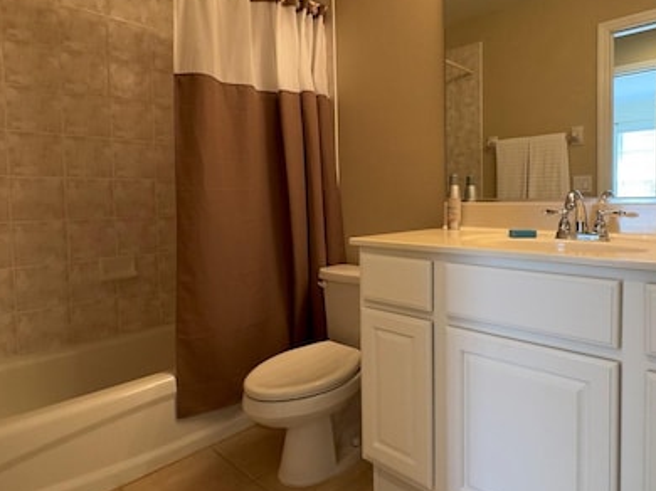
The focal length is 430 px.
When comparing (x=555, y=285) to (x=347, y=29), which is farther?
(x=347, y=29)

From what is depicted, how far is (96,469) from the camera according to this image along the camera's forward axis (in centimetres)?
166

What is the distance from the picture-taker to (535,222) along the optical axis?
4.74 ft

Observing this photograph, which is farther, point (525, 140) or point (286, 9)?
point (286, 9)

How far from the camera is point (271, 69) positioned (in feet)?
6.19

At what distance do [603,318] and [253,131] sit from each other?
4.81ft

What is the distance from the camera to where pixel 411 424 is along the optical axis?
4.08ft

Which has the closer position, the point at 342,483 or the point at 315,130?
the point at 342,483

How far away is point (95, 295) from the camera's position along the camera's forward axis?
2.23 meters

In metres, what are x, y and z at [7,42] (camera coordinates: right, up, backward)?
(-1.30, 0.85, -1.93)

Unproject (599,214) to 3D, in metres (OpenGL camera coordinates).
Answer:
(0.86, 0.10, -1.24)

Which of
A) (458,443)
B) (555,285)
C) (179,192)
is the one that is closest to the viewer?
(555,285)

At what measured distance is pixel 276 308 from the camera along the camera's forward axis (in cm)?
196

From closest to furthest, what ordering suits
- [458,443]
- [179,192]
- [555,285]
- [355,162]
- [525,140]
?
[555,285] → [458,443] → [525,140] → [179,192] → [355,162]

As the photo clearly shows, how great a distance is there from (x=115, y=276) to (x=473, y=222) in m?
1.73

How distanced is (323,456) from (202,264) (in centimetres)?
84

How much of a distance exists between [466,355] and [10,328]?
1922 millimetres

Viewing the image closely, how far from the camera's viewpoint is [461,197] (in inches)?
64.4

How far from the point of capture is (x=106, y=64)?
7.10 ft

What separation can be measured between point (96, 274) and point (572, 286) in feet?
6.88

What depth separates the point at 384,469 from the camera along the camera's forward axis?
4.64 feet

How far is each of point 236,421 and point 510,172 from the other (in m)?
1.55

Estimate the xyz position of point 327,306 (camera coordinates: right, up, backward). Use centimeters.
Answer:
(2, -26, -193)
